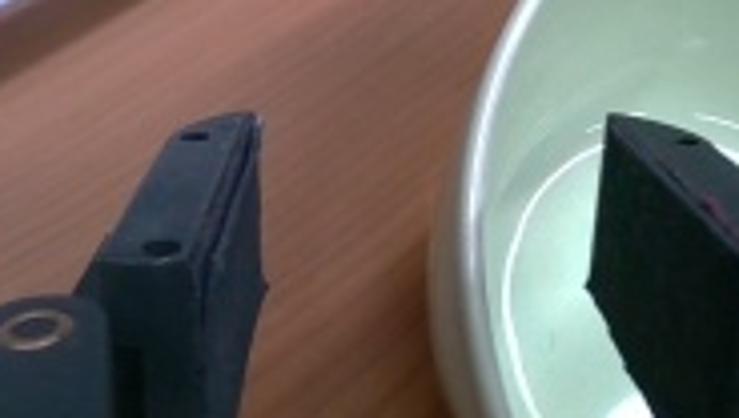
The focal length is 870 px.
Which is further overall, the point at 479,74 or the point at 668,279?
the point at 479,74

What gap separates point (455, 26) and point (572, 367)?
0.070m

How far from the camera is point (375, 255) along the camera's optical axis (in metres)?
0.160

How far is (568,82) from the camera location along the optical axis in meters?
0.155

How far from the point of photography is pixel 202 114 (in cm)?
15.8

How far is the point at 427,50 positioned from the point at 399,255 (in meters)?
0.042

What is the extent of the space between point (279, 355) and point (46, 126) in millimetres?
57

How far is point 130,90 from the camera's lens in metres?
0.155

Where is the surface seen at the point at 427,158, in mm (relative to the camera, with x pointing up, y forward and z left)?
(10, 167, -11)

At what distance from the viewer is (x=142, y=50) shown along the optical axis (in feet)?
0.515

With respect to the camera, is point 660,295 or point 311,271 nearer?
point 660,295

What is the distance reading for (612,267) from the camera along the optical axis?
3.96 inches

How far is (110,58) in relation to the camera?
0.509 ft

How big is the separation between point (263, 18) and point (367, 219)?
4.3cm

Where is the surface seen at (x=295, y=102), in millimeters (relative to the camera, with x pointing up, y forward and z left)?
(20, 163, 14)

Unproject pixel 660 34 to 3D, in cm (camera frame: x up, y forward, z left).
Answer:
(3.1, 15.5, -5.2)

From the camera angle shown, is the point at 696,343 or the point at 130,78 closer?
the point at 696,343

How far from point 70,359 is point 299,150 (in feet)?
0.321

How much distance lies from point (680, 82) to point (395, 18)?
0.056m

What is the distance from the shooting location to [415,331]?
159 mm

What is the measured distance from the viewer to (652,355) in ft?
0.303
